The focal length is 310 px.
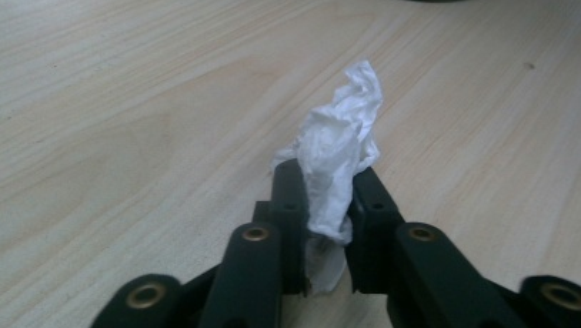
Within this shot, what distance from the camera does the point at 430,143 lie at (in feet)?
0.46

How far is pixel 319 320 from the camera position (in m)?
0.10

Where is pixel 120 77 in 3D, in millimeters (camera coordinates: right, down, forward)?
(-76, -39, 138)

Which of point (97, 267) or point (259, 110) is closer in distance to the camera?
point (97, 267)

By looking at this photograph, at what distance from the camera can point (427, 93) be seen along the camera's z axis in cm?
15.6

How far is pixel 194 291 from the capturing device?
0.06 meters

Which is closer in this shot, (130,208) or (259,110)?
(130,208)

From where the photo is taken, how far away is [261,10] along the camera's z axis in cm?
17.4

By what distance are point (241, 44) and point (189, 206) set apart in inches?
3.51

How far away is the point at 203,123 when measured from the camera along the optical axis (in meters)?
0.13

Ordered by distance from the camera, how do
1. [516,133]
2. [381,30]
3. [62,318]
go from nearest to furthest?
[62,318]
[516,133]
[381,30]

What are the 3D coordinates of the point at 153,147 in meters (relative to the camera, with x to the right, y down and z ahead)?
(-0.054, -0.006, 0.123)

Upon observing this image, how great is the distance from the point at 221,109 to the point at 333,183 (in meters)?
0.07

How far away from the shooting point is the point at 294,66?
154 millimetres

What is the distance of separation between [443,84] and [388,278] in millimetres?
123

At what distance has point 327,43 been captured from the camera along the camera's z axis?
0.17 meters

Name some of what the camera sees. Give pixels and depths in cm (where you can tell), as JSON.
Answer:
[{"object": "wooden table", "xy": [132, 101], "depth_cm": 13.2}, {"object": "crumpled white tissue", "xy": [340, 151]}]

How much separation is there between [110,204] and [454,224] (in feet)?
0.42
